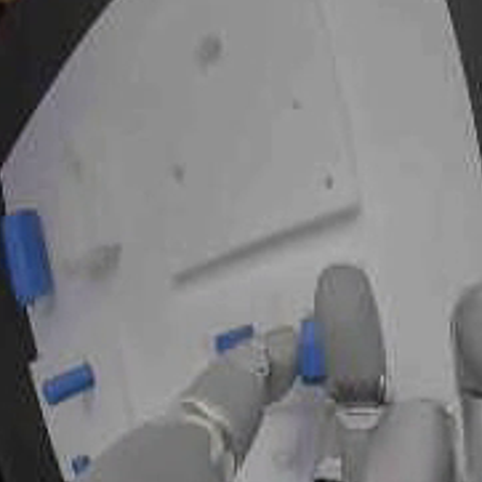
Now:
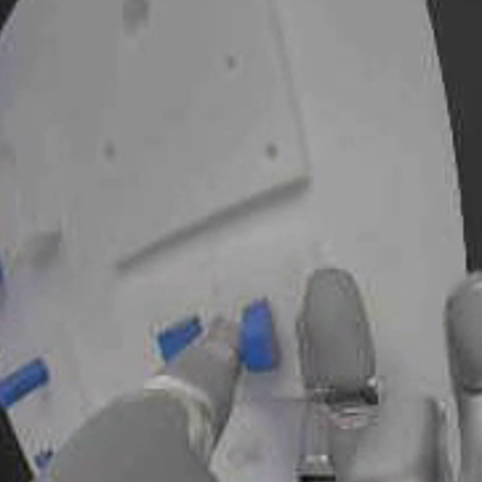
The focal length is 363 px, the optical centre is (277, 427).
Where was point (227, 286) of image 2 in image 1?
[282, 301]
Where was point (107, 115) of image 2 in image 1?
[176, 141]
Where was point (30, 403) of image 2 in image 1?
[73, 405]
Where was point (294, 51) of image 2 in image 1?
[349, 98]
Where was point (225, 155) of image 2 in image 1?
[286, 183]
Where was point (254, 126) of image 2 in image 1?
[314, 159]
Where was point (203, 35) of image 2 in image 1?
[270, 78]
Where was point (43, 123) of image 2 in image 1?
[110, 143]
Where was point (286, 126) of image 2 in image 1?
[342, 161]
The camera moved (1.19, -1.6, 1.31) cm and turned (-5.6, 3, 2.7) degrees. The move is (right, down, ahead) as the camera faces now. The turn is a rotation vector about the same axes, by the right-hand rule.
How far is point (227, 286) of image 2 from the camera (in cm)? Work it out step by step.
Same point in image 1: (282, 301)
Lens distortion: too large to triangulate
Depth ≈ 14.6 cm
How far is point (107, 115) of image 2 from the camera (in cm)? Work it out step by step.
Same point in image 1: (176, 141)
Lens distortion: too large to triangulate
Depth ≈ 13.4 cm
